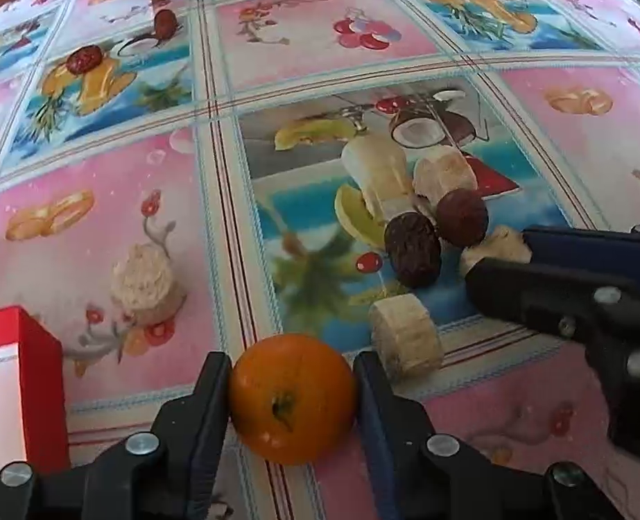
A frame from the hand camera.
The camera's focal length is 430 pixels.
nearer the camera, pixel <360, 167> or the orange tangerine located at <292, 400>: The orange tangerine located at <292, 400>.
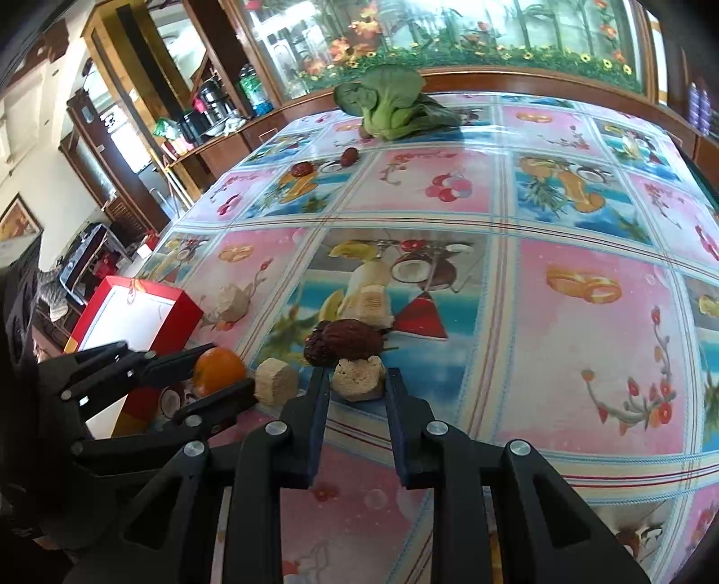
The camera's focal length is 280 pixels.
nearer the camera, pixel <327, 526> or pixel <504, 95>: Pixel <327, 526>.
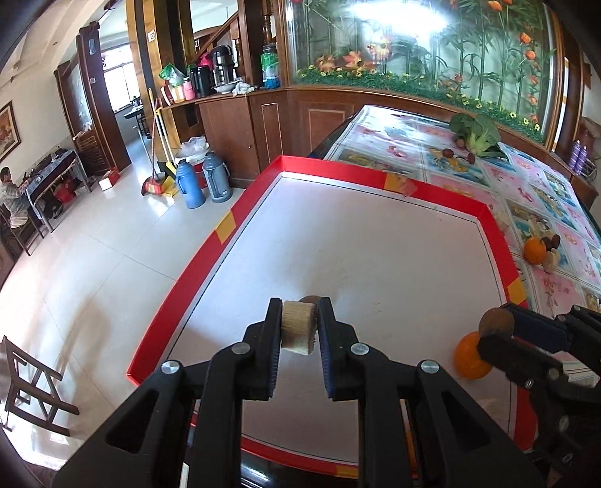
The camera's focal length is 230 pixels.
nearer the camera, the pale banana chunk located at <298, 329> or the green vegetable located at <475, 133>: The pale banana chunk.
